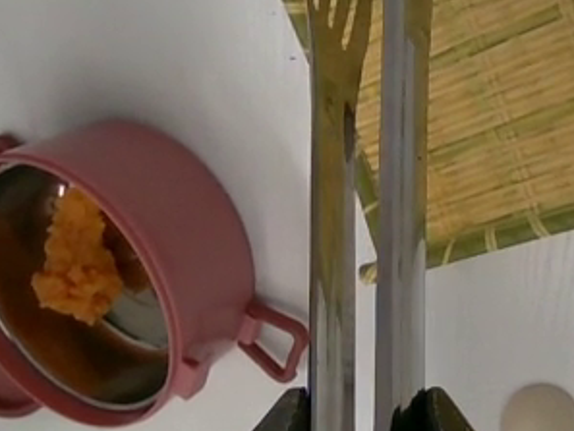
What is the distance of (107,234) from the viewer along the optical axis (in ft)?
1.388

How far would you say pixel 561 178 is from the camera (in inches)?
11.22

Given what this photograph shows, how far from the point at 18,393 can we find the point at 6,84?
0.211 metres

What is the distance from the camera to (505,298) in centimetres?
32.3

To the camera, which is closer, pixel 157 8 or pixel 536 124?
pixel 536 124

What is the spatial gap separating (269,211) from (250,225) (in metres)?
0.015

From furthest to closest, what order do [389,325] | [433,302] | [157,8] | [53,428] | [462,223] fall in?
[53,428] > [157,8] > [433,302] > [462,223] > [389,325]

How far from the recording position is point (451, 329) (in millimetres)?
343

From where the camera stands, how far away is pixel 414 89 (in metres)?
0.141

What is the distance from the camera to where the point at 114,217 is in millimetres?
333

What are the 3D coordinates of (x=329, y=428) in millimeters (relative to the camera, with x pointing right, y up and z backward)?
(7, -37, -129)

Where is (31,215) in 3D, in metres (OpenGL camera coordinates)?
(-0.134, -0.001, -0.424)

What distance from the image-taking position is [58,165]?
344 millimetres

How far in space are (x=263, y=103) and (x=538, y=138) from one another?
0.421ft

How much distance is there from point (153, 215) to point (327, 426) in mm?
227

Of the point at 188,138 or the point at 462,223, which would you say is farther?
the point at 188,138

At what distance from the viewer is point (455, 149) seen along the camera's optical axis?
30.4cm

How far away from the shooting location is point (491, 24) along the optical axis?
0.284m

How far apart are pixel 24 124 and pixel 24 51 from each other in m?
0.042

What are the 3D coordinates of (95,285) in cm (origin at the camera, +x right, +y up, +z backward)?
(-9.9, -3.7, -41.2)

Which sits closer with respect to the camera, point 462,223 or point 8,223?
point 462,223

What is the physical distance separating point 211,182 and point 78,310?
0.348ft

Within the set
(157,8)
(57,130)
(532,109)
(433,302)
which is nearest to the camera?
(532,109)
